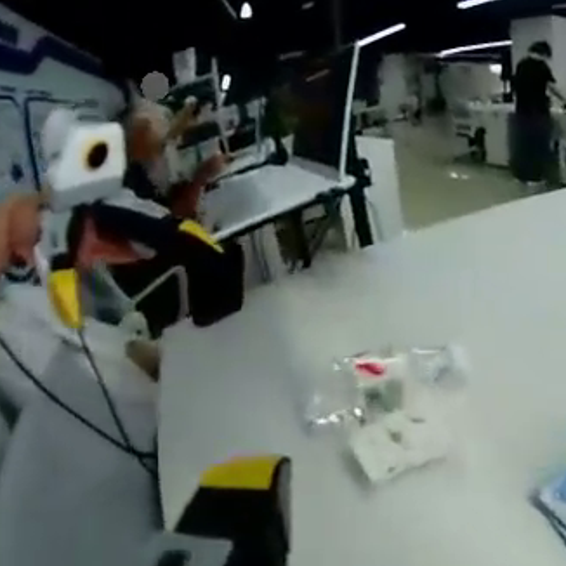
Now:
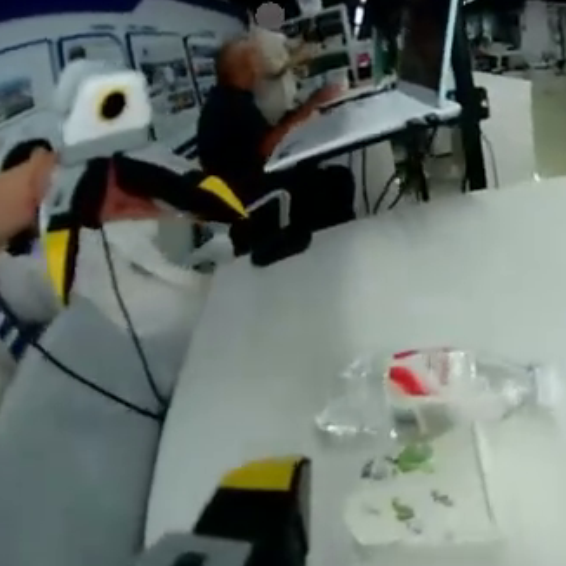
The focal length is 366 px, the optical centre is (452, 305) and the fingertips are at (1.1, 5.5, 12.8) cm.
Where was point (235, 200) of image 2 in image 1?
[212, 242]
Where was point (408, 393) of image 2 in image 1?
[373, 375]
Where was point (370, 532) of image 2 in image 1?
[371, 455]
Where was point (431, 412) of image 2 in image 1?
[391, 385]
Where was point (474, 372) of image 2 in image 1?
[413, 356]
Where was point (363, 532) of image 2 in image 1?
[366, 456]
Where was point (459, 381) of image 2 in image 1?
[404, 363]
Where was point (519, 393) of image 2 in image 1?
[440, 364]
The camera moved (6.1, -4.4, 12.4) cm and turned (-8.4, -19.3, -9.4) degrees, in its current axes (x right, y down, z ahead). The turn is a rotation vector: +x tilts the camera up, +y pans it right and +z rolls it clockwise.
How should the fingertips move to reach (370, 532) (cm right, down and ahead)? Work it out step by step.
Same point in image 1: (371, 455)
Lens distortion: too large to triangulate
Depth: about 16.2 cm
Right of the camera: about -4.3 cm
Down from the camera: about 12.0 cm
Offset = (right, down, depth) - fingertips = (-4.3, 12.0, 16.2) - (1.1, 5.5, 12.8) = (-5.4, 6.5, 3.4) cm
Would closing now pinch that exact spot? no
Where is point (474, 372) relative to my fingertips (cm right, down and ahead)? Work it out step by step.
Same point in image 1: (413, 356)
Lens distortion: small
Without the rotation = (413, 356) rotated by (8.4, 19.3, 9.4) degrees = (534, 305)
Shift in y = 305 - 372 = -67 px
Pixels from centre = 305 - 305 = 0 px
Depth = (focal length * move down - pixels from centre * move ahead) / shift = (366 * (-4.4) - 0 * 12.4) / (-67) = (-1610.4 - 0) / (-67) = -1610.4 / (-67) = 24.0 cm
Right of the camera = (x - centre x) * depth / focal length = (474 - 452) * 24.0 / 366 = 1.4 cm
Down from the camera = (y - centre y) * depth / focal length = (372 - 305) * 24.0 / 366 = 4.4 cm
Offset = (right, down, depth) - fingertips = (1.4, 4.4, 24.0) - (1.1, 5.5, 12.8) = (0.3, -1.1, 11.2) cm
Would closing now pinch that exact spot? no
